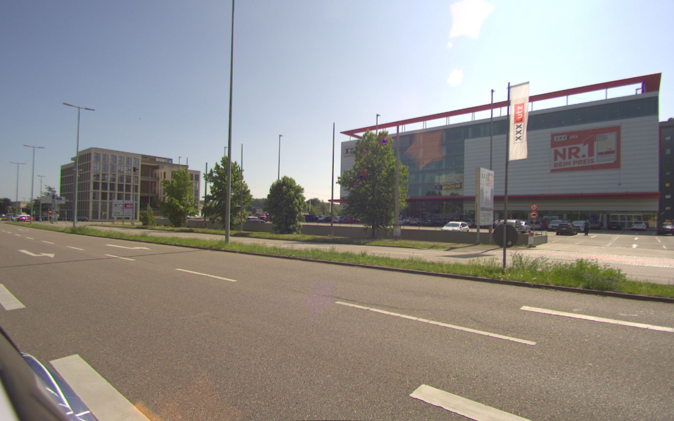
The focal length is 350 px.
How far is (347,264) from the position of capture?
34.0 feet

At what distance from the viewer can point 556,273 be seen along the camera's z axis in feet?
25.7

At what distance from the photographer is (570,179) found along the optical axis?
7157 centimetres

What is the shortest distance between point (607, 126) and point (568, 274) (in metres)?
79.1

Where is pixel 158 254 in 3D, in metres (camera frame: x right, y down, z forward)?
(-6.98, 1.79, 14.12)

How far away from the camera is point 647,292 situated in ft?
20.1

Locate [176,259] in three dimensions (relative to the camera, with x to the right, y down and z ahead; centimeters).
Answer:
(-560, 175, 1264)

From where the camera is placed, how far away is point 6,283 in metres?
8.00

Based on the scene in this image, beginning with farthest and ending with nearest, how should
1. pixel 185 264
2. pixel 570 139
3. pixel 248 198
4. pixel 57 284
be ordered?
1. pixel 570 139
2. pixel 248 198
3. pixel 185 264
4. pixel 57 284

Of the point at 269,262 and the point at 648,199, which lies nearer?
the point at 269,262

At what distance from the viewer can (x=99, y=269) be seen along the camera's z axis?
10006mm

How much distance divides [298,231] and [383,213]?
45.2 feet

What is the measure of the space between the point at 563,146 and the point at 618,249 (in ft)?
190

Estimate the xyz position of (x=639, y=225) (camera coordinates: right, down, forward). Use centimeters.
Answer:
(4922, 250, 5610)

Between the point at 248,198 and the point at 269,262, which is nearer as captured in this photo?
the point at 269,262

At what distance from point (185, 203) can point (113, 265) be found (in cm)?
5634

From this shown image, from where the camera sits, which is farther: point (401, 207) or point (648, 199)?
point (648, 199)

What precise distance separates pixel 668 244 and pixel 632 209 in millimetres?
44001

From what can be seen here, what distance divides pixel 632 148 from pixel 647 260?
209 feet

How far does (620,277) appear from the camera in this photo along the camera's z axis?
696 cm

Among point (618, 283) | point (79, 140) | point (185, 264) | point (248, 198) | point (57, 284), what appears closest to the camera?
point (618, 283)

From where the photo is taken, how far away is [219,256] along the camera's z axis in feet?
43.3

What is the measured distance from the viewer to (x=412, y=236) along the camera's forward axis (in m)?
36.6
